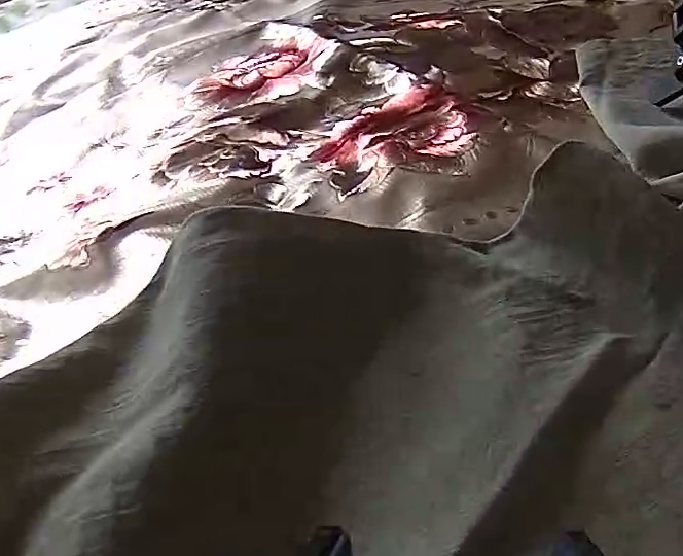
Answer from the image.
Say how far the spot near [259, 395] is from the spot at [428, 286]. -> Roughly 70 mm.
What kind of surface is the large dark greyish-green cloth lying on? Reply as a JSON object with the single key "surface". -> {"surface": "shiny satin-like fabric"}
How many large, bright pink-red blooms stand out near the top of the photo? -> Two
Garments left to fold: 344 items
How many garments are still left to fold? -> 344 items
Let me know the depth of the floral satin bedspread near [33, 169]. -> Roughly 455 mm.
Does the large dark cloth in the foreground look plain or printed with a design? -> Plain
